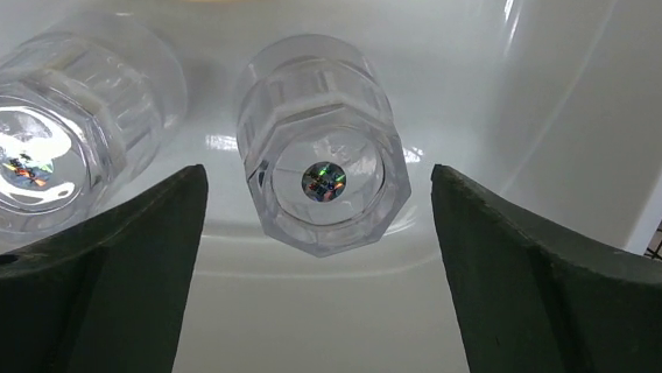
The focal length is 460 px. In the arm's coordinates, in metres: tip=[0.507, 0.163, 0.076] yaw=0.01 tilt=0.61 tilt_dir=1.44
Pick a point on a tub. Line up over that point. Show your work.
Tub: at (593, 68)
Going straight down, the gripper lands at: (318, 176)
Offset right in the image: about 0.099 m
Offset up in the image: about 0.032 m
Image right, in the arm's axes = (cos(yaw), sin(yaw)) = (cos(0.01), sin(0.01)) = (1.000, 0.010)
Image up, in the arm's axes = (-sin(yaw), cos(yaw)) = (-0.010, 1.000)
Move = offset right * image right + offset up * image up = 0.099 * (1.000, 0.010) + 0.032 * (-0.010, 1.000) = (0.099, 0.033) m
New position = tip + move = (0.507, 0.163) + (0.099, 0.033) = (0.606, 0.196) m
Length of the move = sqrt(0.099^2 + 0.033^2) = 0.104 m
Already lined up (within 0.02 m)? 0.104 >= 0.02, so no
